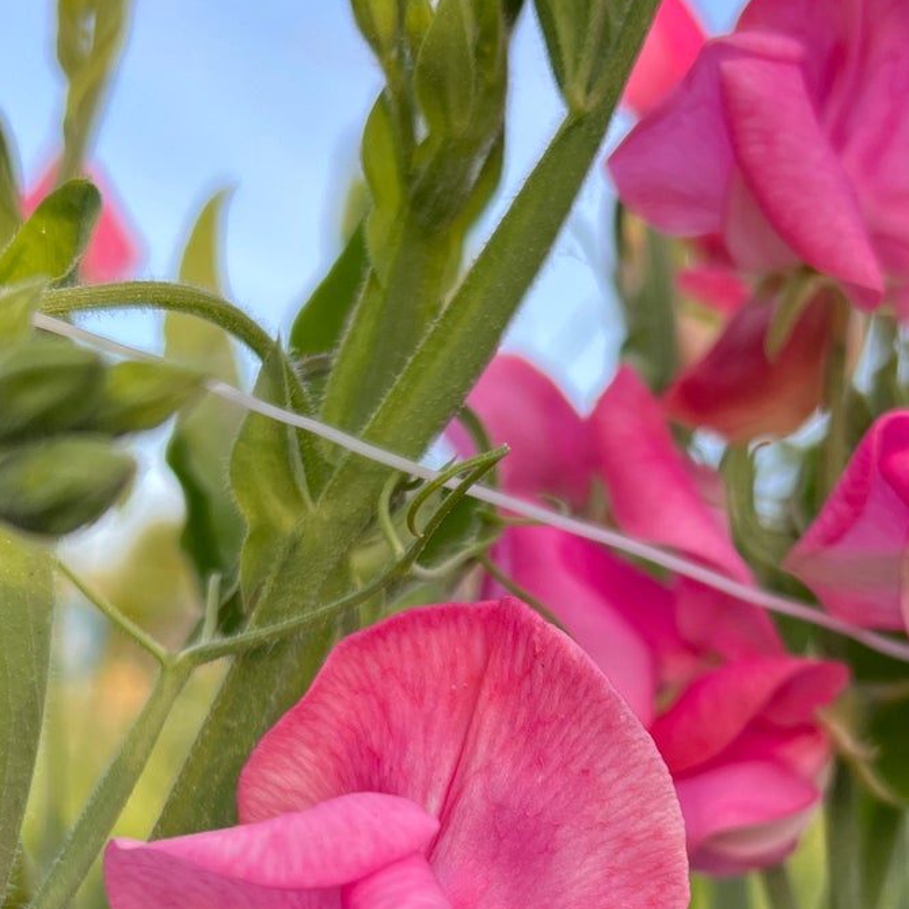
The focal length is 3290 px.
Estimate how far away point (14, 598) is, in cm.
26.6
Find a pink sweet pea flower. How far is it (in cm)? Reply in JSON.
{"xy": [437, 868], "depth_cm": 25.7}
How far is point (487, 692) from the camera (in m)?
0.253
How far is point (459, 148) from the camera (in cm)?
27.9
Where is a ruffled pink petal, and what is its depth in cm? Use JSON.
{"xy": [502, 801], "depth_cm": 25.5}
